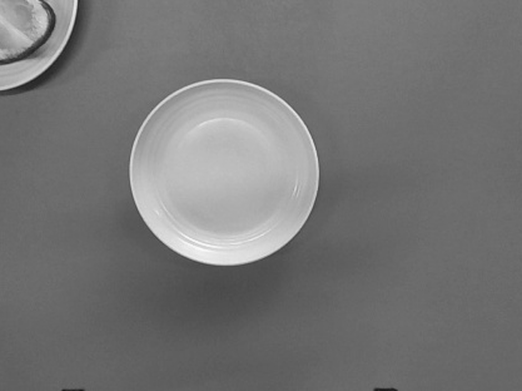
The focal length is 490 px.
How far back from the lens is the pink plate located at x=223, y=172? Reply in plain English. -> Along the camera's viewing axis, the pink plate located at x=223, y=172 is 53 cm out.
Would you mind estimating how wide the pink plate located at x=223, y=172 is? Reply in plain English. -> The width of the pink plate located at x=223, y=172 is 20 cm.
